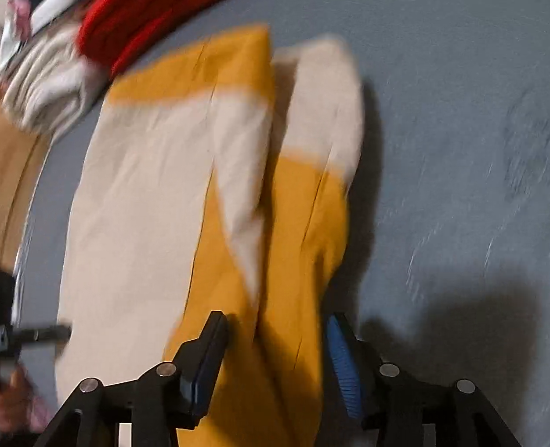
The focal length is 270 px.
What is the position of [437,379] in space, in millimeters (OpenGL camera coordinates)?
(72, -67, -89)

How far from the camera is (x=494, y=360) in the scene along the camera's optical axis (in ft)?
0.26

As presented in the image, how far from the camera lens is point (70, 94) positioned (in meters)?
0.62

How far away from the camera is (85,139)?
20.98 inches

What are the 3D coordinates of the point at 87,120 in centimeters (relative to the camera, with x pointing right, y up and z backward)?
(-54.3, 31.4, -61.8)

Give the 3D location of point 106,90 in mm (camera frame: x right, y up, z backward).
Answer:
(-523, 429, -662)

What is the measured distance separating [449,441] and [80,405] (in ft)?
0.32

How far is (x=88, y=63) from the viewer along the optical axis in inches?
21.85

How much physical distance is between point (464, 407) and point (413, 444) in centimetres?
2.1

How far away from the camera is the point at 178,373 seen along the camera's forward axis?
2.65 inches

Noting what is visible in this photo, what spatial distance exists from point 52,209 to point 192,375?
685 mm

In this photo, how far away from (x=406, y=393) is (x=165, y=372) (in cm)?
7.0

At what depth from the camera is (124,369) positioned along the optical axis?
5.77 inches

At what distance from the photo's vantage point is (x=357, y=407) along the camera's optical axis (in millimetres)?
59

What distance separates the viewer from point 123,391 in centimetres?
6.0

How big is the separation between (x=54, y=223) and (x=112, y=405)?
1.962 ft

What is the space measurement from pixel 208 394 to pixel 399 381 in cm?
5.6

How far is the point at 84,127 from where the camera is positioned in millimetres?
604
